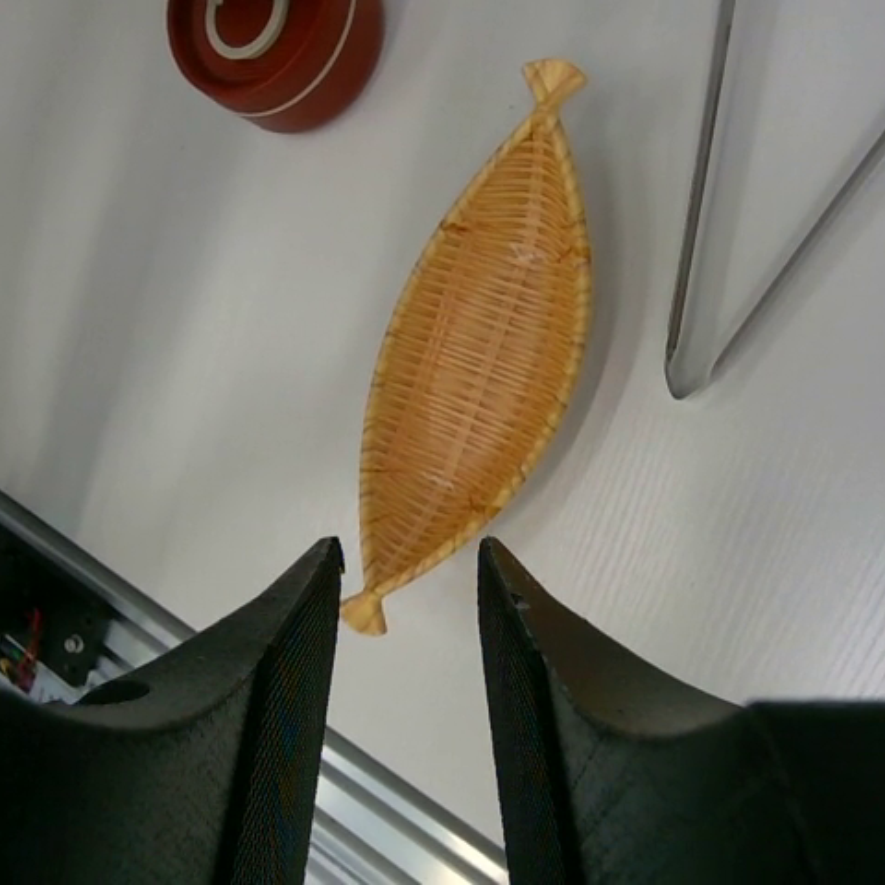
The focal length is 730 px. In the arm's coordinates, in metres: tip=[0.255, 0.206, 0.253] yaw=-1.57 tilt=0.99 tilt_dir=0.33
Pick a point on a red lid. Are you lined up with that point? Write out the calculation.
Red lid: pixel (284, 63)
Where the gripper would land, going straight down: (618, 509)
Error right in the image ≈ -0.163 m
Error up in the image ≈ 0.238 m
Image right, in the arm's axes = (cos(yaw), sin(yaw)) = (cos(-1.57), sin(-1.57)) = (0.001, -1.000)
Image up, in the arm's axes = (-sin(yaw), cos(yaw)) = (1.000, 0.001)
Move = error right × image right + error up × image up = -0.163 × (0.001, -1.000) + 0.238 × (1.000, 0.001) = (0.238, 0.163) m
Target = tip + move = (0.255, 0.206) + (0.238, 0.163) = (0.493, 0.369) m
Length of the move = √(0.238² + 0.163²) = 0.288 m
Lined up (within 0.02 m)? 0.288 ≥ 0.02, so no
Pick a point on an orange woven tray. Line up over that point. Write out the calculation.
Orange woven tray: pixel (485, 340)
Where the gripper would land, going straight down: (618, 509)
Error right in the image ≈ -0.068 m
Error up in the image ≈ 0.090 m
Image right, in the arm's axes = (cos(yaw), sin(yaw)) = (cos(-1.57), sin(-1.57)) = (0.001, -1.000)
Image up, in the arm's axes = (-sin(yaw), cos(yaw)) = (1.000, 0.001)
Move = error right × image right + error up × image up = -0.068 × (0.001, -1.000) + 0.090 × (1.000, 0.001) = (0.090, 0.068) m
Target = tip + move = (0.255, 0.206) + (0.090, 0.068) = (0.345, 0.274) m
Length of the move = √(0.090² + 0.068²) = 0.113 m
Lined up before the move (within 0.02 m)? 0.113 ≥ 0.02, so no
